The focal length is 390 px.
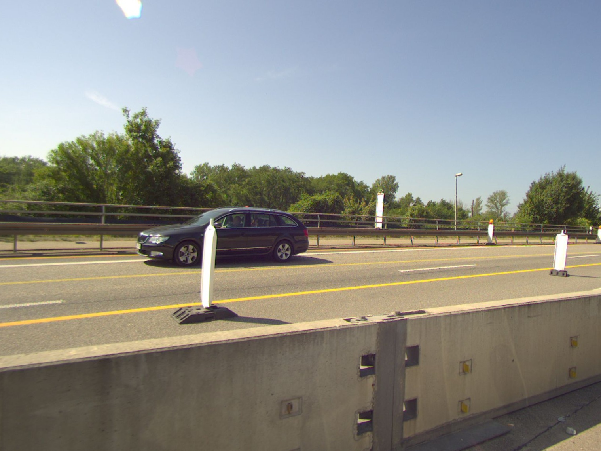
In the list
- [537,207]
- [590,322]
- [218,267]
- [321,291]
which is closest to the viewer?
[590,322]

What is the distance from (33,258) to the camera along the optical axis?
10.1 m

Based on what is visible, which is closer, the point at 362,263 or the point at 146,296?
the point at 146,296

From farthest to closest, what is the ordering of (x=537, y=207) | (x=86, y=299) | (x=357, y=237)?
(x=537, y=207) > (x=357, y=237) > (x=86, y=299)

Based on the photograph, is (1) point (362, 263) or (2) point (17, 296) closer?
(2) point (17, 296)

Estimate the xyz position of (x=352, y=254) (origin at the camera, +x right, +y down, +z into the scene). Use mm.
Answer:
(1837, 982, 13608)

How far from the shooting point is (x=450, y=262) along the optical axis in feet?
41.4

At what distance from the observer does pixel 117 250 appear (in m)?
12.2

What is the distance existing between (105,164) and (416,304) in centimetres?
1425

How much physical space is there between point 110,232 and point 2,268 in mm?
3163

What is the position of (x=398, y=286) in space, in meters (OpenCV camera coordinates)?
(2.11, 1.26, 8.22)

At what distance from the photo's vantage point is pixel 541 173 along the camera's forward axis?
130ft

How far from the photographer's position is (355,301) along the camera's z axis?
6.70 meters

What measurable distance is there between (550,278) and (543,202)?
112 ft

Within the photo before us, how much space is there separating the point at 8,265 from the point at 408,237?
16.1 metres

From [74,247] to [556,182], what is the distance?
138 ft

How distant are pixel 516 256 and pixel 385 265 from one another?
7.52 metres

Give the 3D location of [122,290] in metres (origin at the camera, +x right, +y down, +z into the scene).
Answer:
(-3.11, 1.10, 6.99)

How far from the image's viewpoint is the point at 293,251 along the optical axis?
11.5 meters

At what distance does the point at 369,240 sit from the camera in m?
19.6

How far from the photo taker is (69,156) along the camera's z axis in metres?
15.5

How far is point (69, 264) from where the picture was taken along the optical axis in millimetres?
9404

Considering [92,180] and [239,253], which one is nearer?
[239,253]
